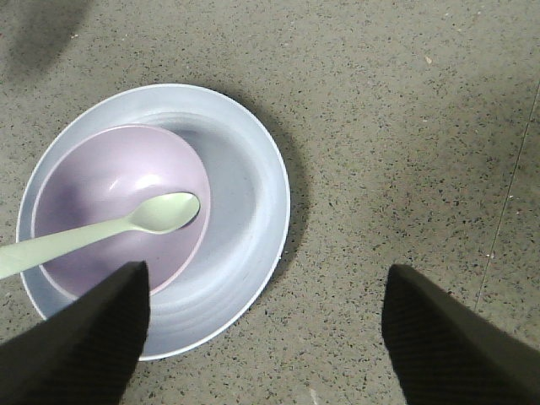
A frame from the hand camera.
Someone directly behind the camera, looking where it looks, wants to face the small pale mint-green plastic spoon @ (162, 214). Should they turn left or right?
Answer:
left
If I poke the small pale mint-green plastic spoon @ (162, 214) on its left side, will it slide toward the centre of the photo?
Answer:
yes
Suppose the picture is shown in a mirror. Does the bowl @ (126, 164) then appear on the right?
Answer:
yes
